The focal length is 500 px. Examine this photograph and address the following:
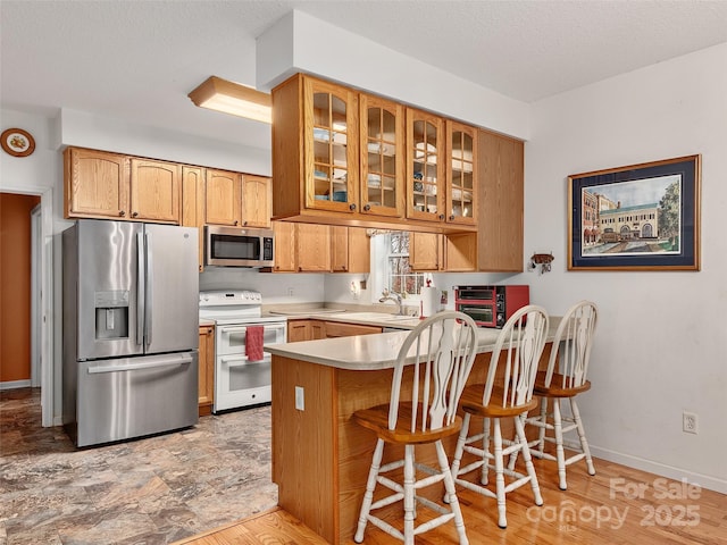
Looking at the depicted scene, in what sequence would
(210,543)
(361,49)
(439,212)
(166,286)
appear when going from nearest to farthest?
(210,543)
(361,49)
(439,212)
(166,286)

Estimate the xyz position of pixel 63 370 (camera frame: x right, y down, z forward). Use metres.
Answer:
(-2.48, 0.81, 4.12)

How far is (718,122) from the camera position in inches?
111

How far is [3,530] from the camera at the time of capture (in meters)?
2.44

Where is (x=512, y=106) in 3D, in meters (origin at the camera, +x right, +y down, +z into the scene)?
(1.10, -1.23, 3.70)

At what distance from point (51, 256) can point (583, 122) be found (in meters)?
4.26

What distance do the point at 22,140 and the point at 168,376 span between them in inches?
86.8

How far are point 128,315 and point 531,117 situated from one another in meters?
3.39

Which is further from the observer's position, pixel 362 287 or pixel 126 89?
pixel 362 287

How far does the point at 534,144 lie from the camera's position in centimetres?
379

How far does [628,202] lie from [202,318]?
362 cm

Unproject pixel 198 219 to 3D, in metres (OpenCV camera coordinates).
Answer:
(-1.51, -0.48, 4.57)

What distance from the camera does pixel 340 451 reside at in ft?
7.55

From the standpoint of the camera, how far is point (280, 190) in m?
2.73

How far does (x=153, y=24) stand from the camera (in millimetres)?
2547

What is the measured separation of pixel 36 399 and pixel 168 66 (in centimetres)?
386

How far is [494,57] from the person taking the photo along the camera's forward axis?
2.96 metres

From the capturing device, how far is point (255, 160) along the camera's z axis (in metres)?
4.90

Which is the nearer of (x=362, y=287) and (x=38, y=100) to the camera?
(x=38, y=100)

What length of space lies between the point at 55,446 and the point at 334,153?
9.83 feet

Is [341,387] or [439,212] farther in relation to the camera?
[439,212]

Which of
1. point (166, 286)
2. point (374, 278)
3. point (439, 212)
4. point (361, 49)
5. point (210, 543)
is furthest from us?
point (374, 278)

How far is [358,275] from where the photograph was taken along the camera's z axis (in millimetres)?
5613
